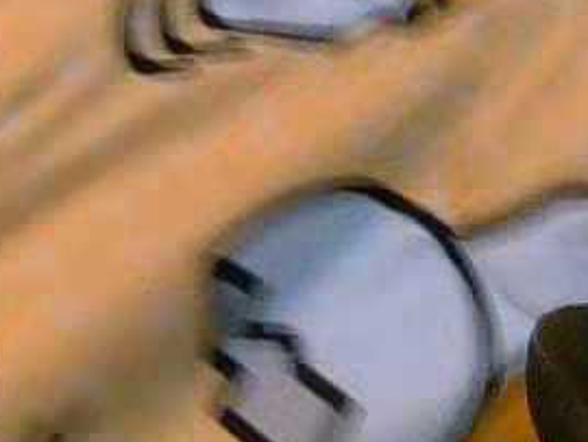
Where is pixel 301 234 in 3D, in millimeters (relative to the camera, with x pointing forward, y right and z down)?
(230, 1, 4)

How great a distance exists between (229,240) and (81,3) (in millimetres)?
79

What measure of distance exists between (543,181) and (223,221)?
0.09 metres

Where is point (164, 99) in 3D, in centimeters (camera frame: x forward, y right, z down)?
(23.1, -3.5, -3.2)

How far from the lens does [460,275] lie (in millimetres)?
233

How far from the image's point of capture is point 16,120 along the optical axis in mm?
227

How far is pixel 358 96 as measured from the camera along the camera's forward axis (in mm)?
242

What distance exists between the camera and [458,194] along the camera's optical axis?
0.800 ft

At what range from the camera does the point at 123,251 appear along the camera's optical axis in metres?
0.22

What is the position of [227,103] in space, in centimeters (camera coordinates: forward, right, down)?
(24.1, -1.9, -3.2)

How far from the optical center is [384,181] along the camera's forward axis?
0.24 meters

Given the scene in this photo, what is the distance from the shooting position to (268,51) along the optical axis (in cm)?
24.8

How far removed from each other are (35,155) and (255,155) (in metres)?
0.06

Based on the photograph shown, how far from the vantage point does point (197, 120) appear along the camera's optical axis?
9.17 inches

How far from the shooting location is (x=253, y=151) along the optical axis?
23.6cm
